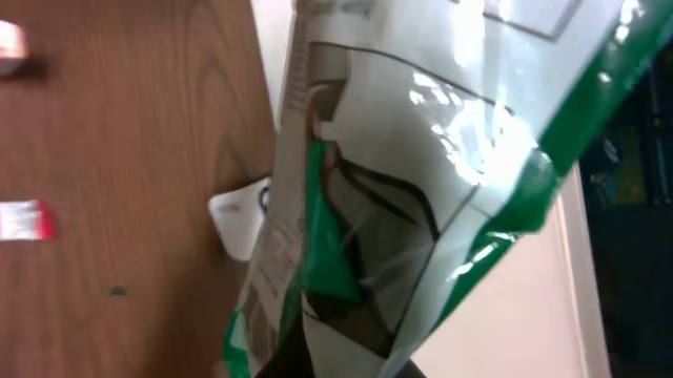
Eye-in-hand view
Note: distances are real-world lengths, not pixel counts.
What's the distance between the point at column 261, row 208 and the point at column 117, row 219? I'd say 14.4 cm.
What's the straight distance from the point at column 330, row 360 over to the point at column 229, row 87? That's roughly 46.0 cm.
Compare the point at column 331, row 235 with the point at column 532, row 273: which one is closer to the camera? The point at column 331, row 235, I think.
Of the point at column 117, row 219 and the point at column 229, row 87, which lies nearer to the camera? That would be the point at column 117, row 219.
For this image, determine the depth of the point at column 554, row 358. About 51.1 cm from the camera.
